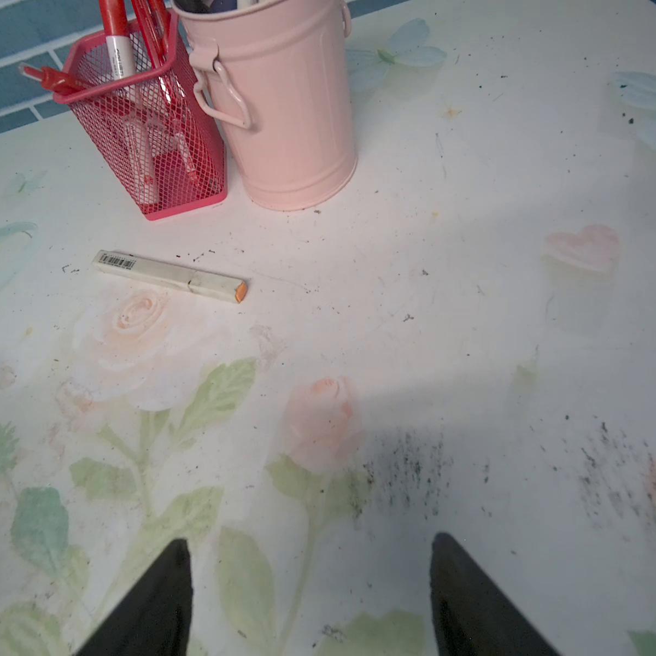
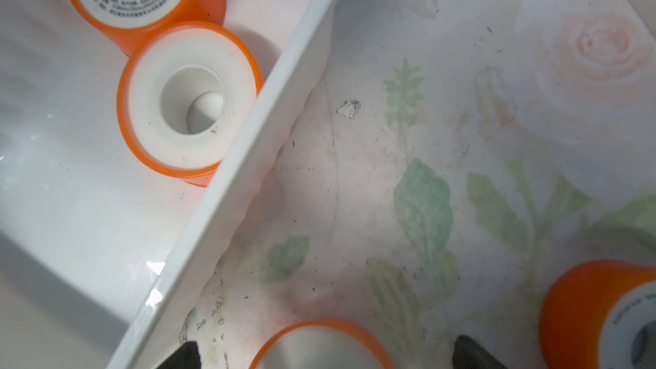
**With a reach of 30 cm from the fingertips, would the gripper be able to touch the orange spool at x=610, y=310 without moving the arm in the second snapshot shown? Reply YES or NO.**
YES

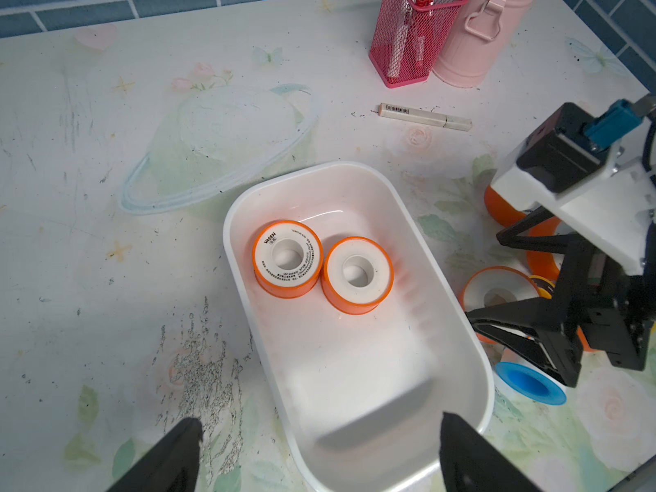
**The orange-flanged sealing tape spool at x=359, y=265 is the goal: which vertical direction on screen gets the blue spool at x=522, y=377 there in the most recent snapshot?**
Up

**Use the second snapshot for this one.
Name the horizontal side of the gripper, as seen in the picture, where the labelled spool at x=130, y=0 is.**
Left

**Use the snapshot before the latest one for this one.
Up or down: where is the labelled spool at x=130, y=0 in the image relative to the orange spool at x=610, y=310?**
Up

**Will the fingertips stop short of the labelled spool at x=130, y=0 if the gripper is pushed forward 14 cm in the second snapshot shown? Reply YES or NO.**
NO

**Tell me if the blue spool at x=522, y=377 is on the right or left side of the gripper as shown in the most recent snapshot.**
Right

